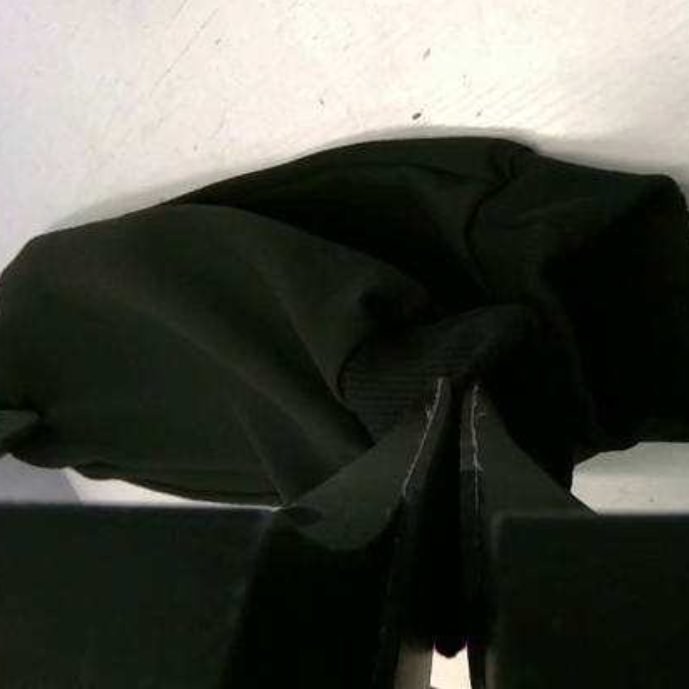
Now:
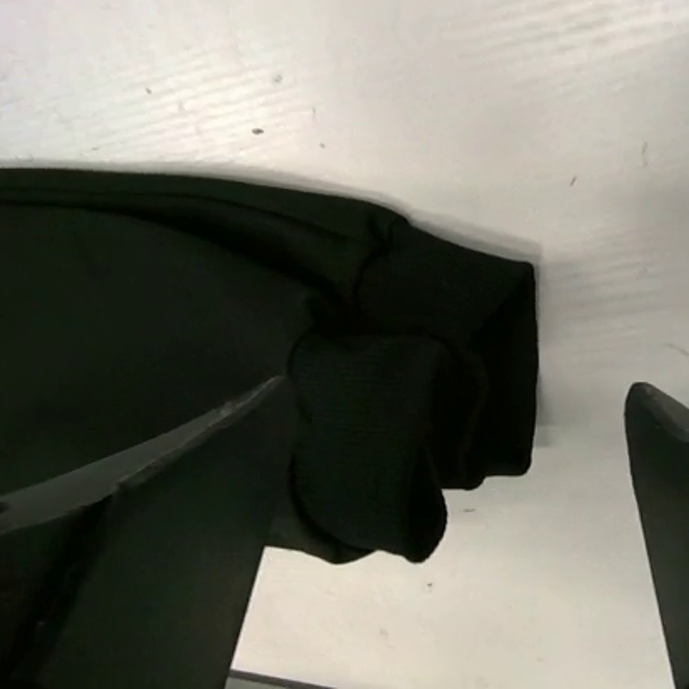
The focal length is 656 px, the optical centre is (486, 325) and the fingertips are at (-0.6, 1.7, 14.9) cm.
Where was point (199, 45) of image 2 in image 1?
[355, 42]
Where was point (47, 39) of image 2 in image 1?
[244, 78]
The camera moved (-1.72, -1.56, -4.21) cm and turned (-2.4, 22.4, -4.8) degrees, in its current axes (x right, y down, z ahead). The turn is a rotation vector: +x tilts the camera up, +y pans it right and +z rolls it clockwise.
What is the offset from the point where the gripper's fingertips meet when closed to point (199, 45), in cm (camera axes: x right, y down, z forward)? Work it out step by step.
Same point in image 1: (355, 42)
Lens distortion: small
Without the rotation = (355, 42) rotated by (2.4, -22.4, 4.8) degrees = (75, -68)
Parallax in x = 75 - 199 = -124 px
Pixels from centre = 75 - 486 = -411 px
Depth = (focal length * move right - pixels from centre * move ahead) / parallax = (656 * (-1.72) - (-411) * (-4.21)) / (-124) = (-1128.32 - 1730.31) / (-124) = -2858.63 / (-124) = 23.1 cm
Right of the camera: about -10.2 cm
Down from the camera: about -10.0 cm
From the fingertips = (right, down, depth) - fingertips = (-10.2, -10.0, 23.1) - (-0.6, 1.7, 14.9) = (-9.6, -11.7, 8.2) cm
Would closing now pinch that exact spot? no
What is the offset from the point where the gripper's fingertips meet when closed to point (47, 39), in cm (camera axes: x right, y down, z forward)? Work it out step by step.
Same point in image 1: (244, 78)
Lens distortion: small
Without the rotation = (244, 78) rotated by (2.4, -22.4, 4.8) degrees = (-95, -64)
Parallax in x = -95 - 47 = -142 px
Pixels from centre = -95 - 486 = -581 px
Depth = (focal length * move right - pixels from centre * move ahead) / parallax = (656 * (-1.72) - (-581) * (-4.21)) / (-142) = (-1128.32 - 2446.01) / (-142) = -3574.33 / (-142) = 25.2 cm
Right of the camera: about -17.1 cm
Down from the camera: about -11.2 cm
From the fingertips = (right, down, depth) - fingertips = (-17.1, -11.2, 25.2) - (-0.6, 1.7, 14.9) = (-16.5, -12.9, 10.3) cm
Would closing now pinch that exact spot? no
